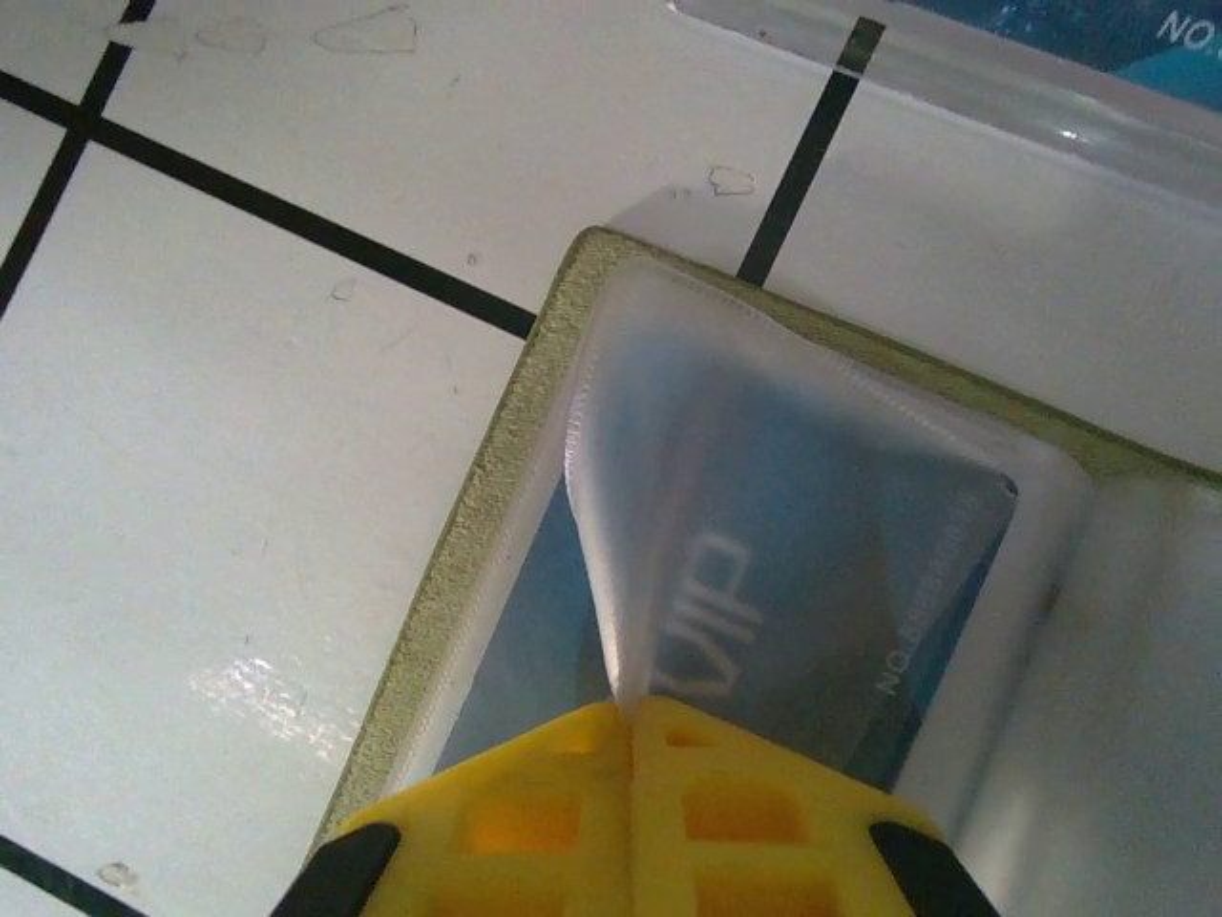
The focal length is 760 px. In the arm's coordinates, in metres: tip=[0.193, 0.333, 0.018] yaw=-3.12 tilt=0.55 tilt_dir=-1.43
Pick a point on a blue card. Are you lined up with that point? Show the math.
Blue card: pixel (821, 574)
Where the gripper would land: (631, 727)
Gap right in the picture ≈ 0.025 m
Gap up in the picture ≈ 0.020 m
Picture right, in the arm's axes = (cos(yaw), sin(yaw)) = (cos(-3.12), sin(-3.12)) = (-1.000, -0.022)
Picture up, in the arm's axes = (-sin(yaw), cos(yaw)) = (0.022, -1.000)
Move = gap right * picture right + gap up * picture up = 0.025 * (-1.000, -0.022) + 0.020 * (0.022, -1.000) = (-0.025, -0.021) m
Target = tip + move = (0.193, 0.333) + (-0.025, -0.021) = (0.168, 0.312) m
Distance to move = sqrt((-0.025)^2 + (-0.021)^2) = 0.033 m
Lined up (within 0.02 m)? 0.033 >= 0.02, so no
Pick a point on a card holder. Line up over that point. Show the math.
Card holder: pixel (468, 516)
Where the gripper would land: (631, 727)
Gap right in the picture ≈ -0.021 m
Gap up in the picture ≈ 0.028 m
Picture right, in the arm's axes = (cos(yaw), sin(yaw)) = (cos(-3.12), sin(-3.12)) = (-1.000, -0.022)
Picture up, in the arm's axes = (-sin(yaw), cos(yaw)) = (0.022, -1.000)
Move = gap right * picture right + gap up * picture up = -0.021 * (-1.000, -0.022) + 0.028 * (0.022, -1.000) = (0.022, -0.028) m
Target = tip + move = (0.193, 0.333) + (0.022, -0.028) = (0.215, 0.305) m
Distance to move = sqrt(0.022^2 + (-0.028)^2) = 0.036 m
Already lined up (within 0.02 m)? 0.036 >= 0.02, so no
